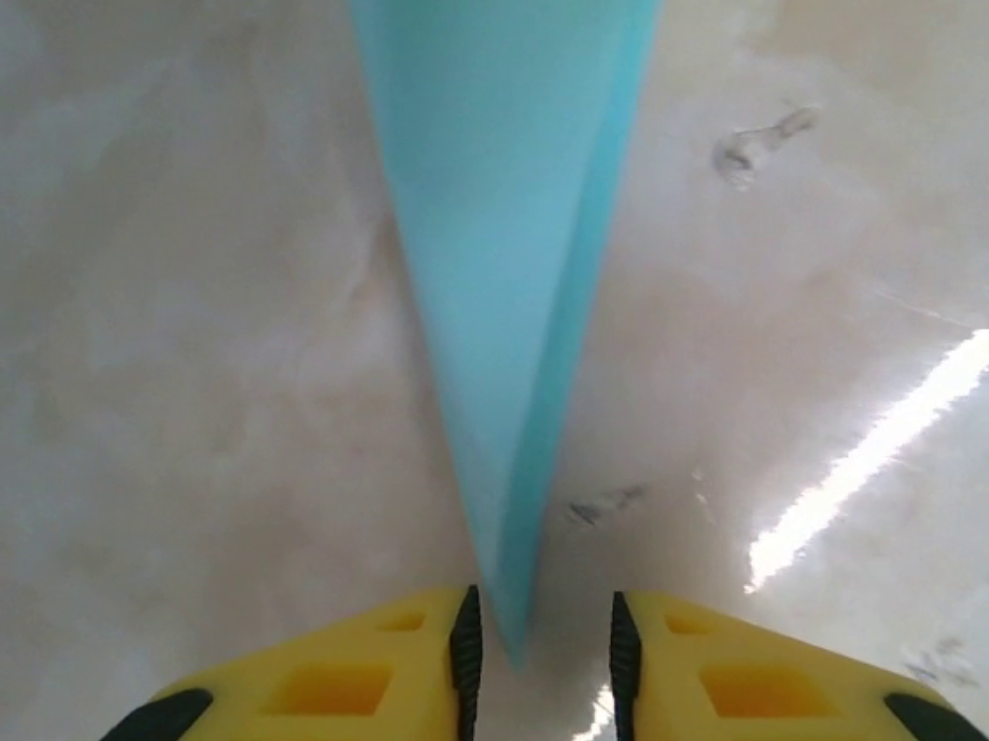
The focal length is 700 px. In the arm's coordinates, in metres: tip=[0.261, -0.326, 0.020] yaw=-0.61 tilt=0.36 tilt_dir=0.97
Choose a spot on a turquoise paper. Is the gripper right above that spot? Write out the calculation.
Turquoise paper: pixel (504, 48)
Going straight down, the gripper lands at: (547, 601)
Gap right in the picture ≈ -0.006 m
Gap up in the picture ≈ 0.076 m
Picture right, in the arm's axes = (cos(yaw), sin(yaw)) = (cos(-0.61), sin(-0.61)) = (0.820, -0.573)
Picture up, in the arm's axes = (-sin(yaw), cos(yaw)) = (0.573, 0.820)
Move = gap right × picture right + gap up × picture up = -0.006 × (0.820, -0.573) + 0.076 × (0.573, 0.820) = (0.039, 0.066) m
New position = tip + move = (0.261, -0.326) + (0.039, 0.066) = (0.300, -0.260) m
Length of the move = √(0.039² + 0.066²) = 0.077 m
Lined up (within 0.02 m)? 0.077 ≥ 0.02, so no
